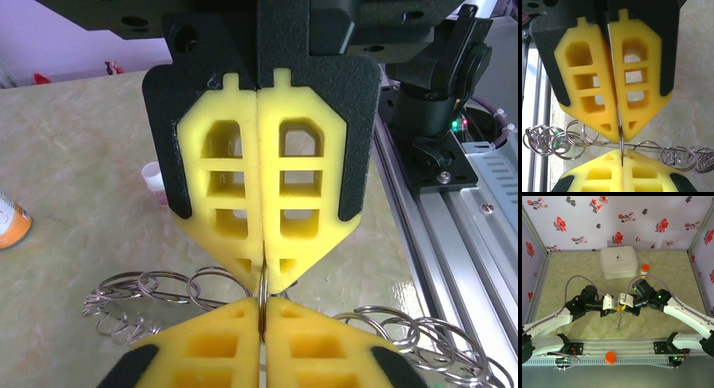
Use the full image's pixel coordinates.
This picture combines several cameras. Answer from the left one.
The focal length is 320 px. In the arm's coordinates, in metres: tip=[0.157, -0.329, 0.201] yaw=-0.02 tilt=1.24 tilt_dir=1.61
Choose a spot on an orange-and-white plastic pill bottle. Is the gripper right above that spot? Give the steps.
Orange-and-white plastic pill bottle: at (9, 222)
Going straight down, the gripper lands at: (262, 292)
Error right in the image: about -0.317 m
Error up in the image: about 0.165 m
Image right, in the arm's axes = (cos(yaw), sin(yaw)) = (cos(-0.02), sin(-0.02)) = (1.000, -0.020)
Image up, in the arm's axes = (-sin(yaw), cos(yaw)) = (0.020, 1.000)
Move = error right * image right + error up * image up = -0.317 * (1.000, -0.020) + 0.165 * (0.020, 1.000) = (-0.314, 0.171) m
Goal = tip + move = (0.157, -0.329) + (-0.314, 0.171) = (-0.157, -0.158) m
Distance to move = sqrt((-0.314)^2 + 0.171^2) = 0.358 m
Lined up (within 0.02 m)? 0.358 >= 0.02, so no
